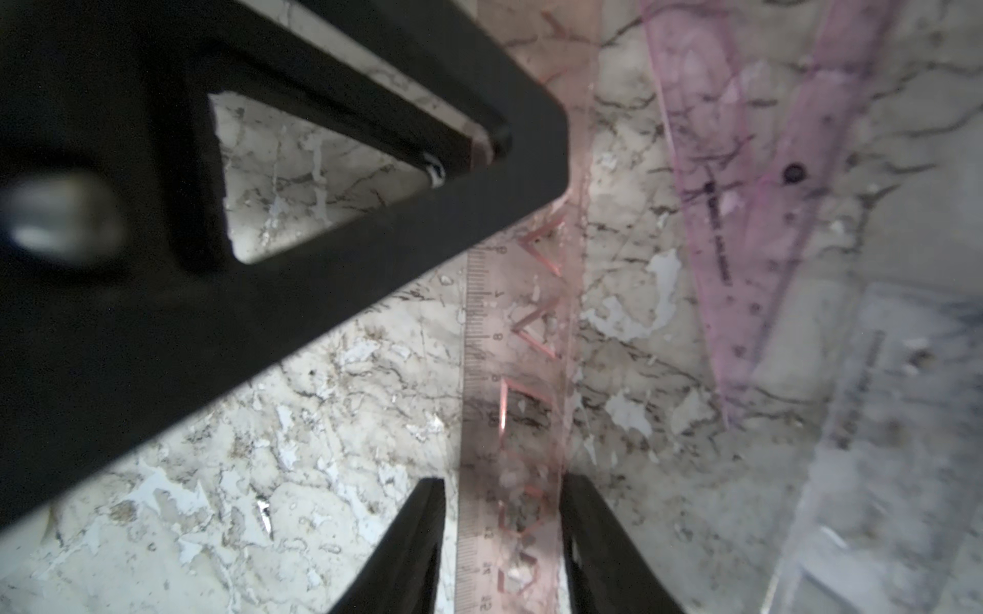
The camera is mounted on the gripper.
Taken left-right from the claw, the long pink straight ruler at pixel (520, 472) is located 0.7 cm right.
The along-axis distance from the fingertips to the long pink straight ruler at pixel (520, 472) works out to 0.7 cm.
